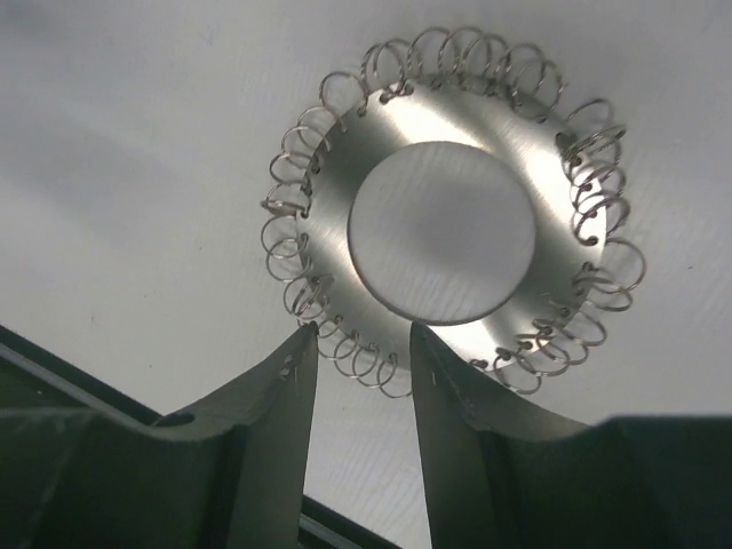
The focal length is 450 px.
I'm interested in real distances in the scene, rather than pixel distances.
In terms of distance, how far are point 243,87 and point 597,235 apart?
0.575 feet

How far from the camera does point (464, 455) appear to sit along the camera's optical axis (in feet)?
0.220

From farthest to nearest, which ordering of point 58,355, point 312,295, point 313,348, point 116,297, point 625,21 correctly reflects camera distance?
point 58,355 > point 116,297 > point 312,295 > point 625,21 > point 313,348

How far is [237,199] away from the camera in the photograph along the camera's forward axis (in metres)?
0.231

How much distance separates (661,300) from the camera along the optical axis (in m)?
0.186

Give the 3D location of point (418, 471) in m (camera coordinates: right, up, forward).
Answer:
(0.028, -0.106, 0.245)

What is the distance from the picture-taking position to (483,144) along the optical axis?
19.0 cm

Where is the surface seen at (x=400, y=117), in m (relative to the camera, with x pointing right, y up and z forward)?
(0.015, 0.072, 0.196)

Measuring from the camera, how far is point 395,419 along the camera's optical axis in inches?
9.45

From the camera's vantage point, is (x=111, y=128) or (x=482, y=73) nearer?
(x=482, y=73)

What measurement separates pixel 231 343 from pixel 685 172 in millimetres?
233

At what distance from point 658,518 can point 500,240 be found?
17.7 centimetres

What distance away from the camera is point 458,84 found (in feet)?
0.610

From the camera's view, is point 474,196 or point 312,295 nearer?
point 474,196

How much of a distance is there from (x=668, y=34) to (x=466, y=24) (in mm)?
73

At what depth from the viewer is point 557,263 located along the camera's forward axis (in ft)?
0.636

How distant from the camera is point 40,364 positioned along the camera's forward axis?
316 millimetres

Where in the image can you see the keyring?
[332,189]
